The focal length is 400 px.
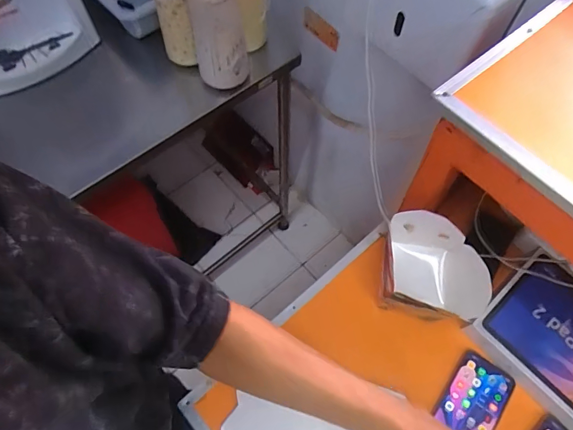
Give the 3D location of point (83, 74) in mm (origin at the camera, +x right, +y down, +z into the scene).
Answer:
(-419, -289, 863)

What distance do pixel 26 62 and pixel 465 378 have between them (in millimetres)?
969

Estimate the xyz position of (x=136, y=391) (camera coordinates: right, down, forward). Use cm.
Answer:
(-14.7, 17.5, 39.8)

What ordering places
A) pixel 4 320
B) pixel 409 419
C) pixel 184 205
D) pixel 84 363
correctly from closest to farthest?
pixel 4 320, pixel 84 363, pixel 409 419, pixel 184 205

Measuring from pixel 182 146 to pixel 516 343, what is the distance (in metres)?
1.58

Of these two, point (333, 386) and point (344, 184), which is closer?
point (333, 386)

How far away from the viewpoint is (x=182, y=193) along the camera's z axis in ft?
5.90

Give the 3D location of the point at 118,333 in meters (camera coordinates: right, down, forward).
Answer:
(-0.122, 0.087, 0.296)

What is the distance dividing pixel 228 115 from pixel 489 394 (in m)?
1.37

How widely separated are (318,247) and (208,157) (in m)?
0.68

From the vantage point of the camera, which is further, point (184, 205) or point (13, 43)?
point (184, 205)

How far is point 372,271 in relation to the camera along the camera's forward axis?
0.74 meters

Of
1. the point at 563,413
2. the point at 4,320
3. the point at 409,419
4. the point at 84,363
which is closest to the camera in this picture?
the point at 4,320

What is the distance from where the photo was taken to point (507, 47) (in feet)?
1.48

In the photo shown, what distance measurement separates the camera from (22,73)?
0.82 m

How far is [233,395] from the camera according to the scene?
55.3 cm

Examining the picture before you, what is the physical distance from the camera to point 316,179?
63.12 inches

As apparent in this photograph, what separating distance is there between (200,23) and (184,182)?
1.15m

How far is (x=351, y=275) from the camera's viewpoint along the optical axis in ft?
2.49

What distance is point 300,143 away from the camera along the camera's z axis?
1432mm

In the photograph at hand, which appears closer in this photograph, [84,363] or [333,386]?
[84,363]

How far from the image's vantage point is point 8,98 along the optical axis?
0.82 meters

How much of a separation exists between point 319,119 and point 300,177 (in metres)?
0.41
